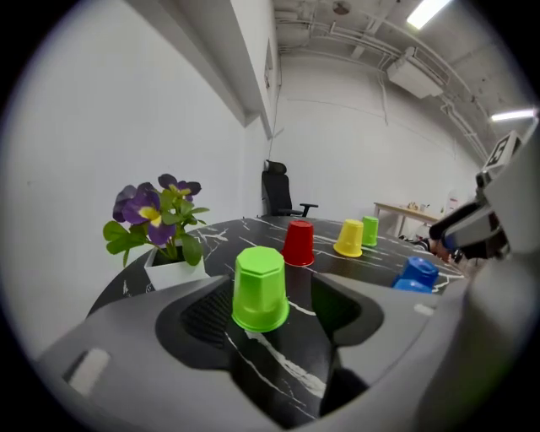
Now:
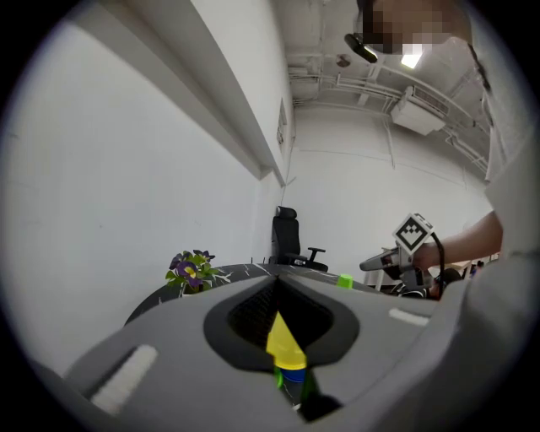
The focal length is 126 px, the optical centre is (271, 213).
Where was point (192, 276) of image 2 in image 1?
[155, 223]
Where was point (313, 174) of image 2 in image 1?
[303, 125]
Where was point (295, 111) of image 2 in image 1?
[281, 58]
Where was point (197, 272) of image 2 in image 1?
[165, 214]
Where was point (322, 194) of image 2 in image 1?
[313, 147]
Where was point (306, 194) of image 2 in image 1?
[296, 147]
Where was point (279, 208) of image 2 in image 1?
[267, 163]
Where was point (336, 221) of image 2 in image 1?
[327, 176]
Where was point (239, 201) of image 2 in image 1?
[223, 147]
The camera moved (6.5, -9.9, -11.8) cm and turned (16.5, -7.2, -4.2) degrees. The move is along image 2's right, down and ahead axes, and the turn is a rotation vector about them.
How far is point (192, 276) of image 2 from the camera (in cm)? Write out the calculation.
Same point in image 1: (155, 223)
Lens distortion: too large to triangulate
Depth by eye: about 21.9 cm
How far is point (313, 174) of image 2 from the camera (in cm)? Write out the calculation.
Same point in image 1: (303, 125)
Lens distortion: too large to triangulate
Depth by eye: about 180.9 cm
